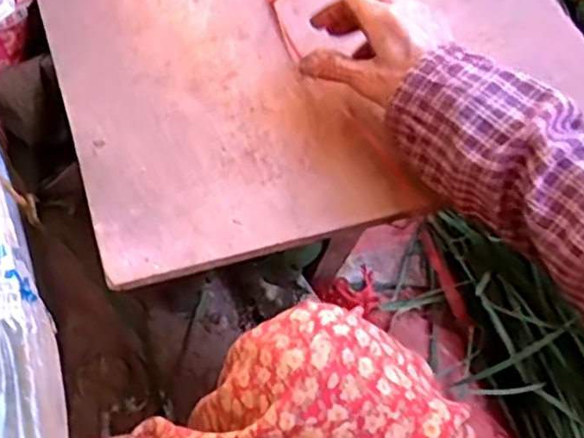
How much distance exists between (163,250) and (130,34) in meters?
0.215

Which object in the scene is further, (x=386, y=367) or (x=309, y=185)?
(x=309, y=185)

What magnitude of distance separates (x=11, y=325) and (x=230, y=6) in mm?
362

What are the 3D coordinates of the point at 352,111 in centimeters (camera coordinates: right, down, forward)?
(4.3, -8.3, 53.3)

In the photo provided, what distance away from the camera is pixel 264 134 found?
1.720ft

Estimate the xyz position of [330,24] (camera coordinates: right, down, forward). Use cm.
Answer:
(2.6, -15.2, 53.7)

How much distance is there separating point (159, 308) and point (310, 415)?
53.0cm

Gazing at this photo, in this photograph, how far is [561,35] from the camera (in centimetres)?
66.0

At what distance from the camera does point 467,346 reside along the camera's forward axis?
0.845 meters

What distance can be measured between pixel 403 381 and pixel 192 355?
493 millimetres

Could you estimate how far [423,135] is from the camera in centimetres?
46.3

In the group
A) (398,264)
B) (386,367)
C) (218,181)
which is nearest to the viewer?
(386,367)

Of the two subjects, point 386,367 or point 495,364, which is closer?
point 386,367

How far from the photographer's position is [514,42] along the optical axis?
616mm

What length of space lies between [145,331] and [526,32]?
53.3cm

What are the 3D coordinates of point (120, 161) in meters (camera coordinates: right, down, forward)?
(-0.132, -0.044, 0.487)

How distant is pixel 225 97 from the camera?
540 mm

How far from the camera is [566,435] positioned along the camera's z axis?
766 mm

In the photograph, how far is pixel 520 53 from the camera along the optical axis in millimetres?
623

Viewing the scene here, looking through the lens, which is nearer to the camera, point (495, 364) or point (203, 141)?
point (203, 141)

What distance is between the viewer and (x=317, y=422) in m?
0.348

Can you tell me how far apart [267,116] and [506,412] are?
1.613 ft

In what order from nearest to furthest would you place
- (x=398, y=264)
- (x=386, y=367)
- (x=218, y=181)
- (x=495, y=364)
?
1. (x=386, y=367)
2. (x=218, y=181)
3. (x=495, y=364)
4. (x=398, y=264)
